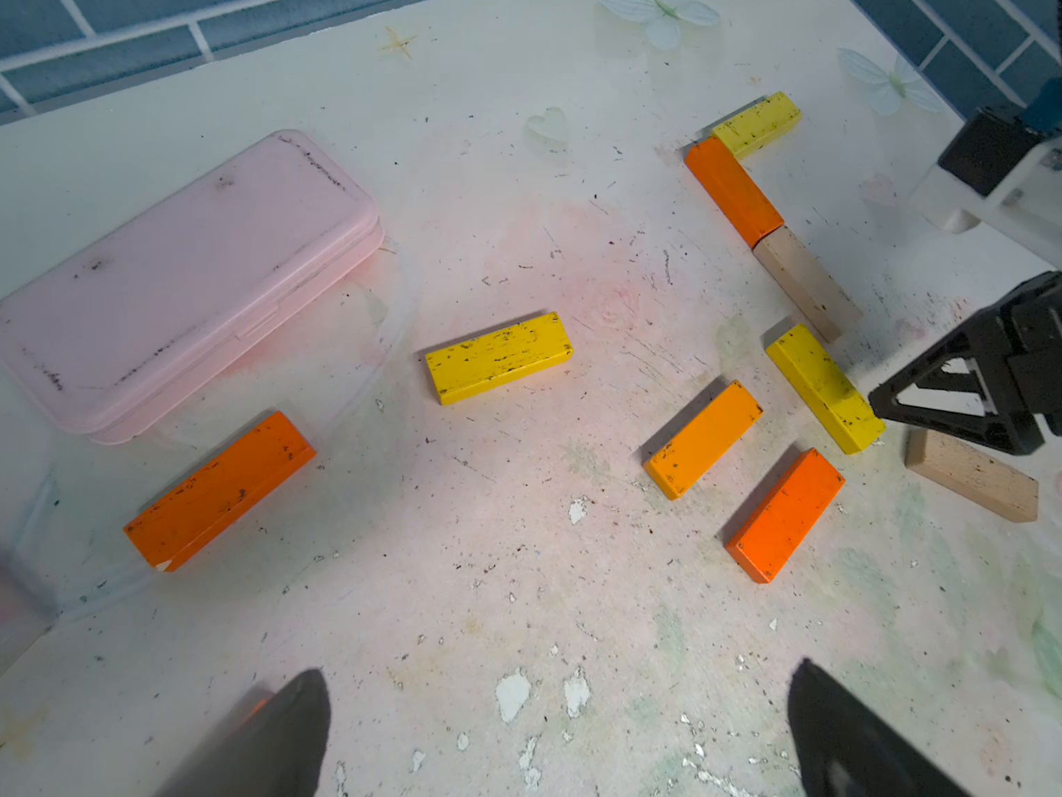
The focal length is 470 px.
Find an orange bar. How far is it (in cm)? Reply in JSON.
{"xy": [172, 531], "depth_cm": 23.7}
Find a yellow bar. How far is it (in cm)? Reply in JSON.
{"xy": [747, 131], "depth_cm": 38.4}
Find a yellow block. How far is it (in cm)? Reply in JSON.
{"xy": [811, 372], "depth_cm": 32.5}
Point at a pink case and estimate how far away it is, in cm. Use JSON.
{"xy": [111, 337], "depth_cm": 24.3}
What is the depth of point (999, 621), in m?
0.312
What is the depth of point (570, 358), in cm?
31.3
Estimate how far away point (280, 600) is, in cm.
24.7
